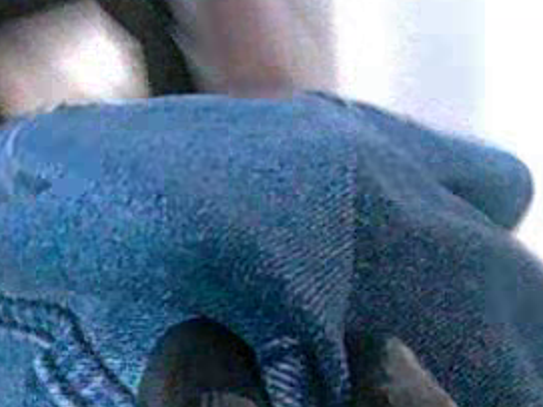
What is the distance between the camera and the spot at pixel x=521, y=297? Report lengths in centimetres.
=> 12.9 cm
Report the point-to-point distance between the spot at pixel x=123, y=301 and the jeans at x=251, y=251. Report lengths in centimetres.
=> 2.0 cm
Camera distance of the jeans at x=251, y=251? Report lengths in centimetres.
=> 9.1 cm
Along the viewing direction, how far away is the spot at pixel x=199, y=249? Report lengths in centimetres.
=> 9.3 cm
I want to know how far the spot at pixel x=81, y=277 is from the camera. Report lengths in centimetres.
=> 10.4 cm
